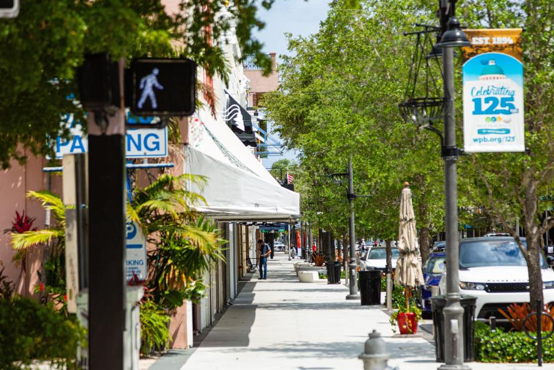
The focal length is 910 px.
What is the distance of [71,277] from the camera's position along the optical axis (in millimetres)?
5964

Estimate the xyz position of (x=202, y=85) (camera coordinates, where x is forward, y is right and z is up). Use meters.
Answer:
(12.70, -1.04, 1.39)

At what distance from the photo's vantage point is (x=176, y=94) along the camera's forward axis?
20.1ft

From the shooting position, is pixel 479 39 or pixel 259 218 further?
pixel 259 218

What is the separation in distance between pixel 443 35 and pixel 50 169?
18.0ft

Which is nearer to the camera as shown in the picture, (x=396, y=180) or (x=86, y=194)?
(x=86, y=194)

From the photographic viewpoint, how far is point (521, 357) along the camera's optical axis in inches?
510

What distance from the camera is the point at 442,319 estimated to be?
1257 centimetres

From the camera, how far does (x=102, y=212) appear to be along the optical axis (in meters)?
5.76

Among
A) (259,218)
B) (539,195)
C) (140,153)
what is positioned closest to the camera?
(140,153)

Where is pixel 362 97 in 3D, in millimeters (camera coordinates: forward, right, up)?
(24903, 2358, 2409)

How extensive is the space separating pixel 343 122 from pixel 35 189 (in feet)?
44.4

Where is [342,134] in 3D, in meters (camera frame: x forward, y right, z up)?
(25.63, 1.84, 1.44)

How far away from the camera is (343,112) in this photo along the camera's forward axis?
26.4 meters

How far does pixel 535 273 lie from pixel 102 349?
31.8 feet

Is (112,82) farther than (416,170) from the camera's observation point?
No

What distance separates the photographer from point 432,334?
17570mm

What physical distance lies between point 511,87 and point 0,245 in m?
7.72

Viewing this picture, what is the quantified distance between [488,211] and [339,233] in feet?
105

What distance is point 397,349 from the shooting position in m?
15.0

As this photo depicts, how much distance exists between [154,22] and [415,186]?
61.7 ft

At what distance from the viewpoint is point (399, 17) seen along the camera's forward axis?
21.2m

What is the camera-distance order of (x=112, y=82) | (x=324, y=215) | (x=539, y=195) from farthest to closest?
(x=324, y=215)
(x=539, y=195)
(x=112, y=82)
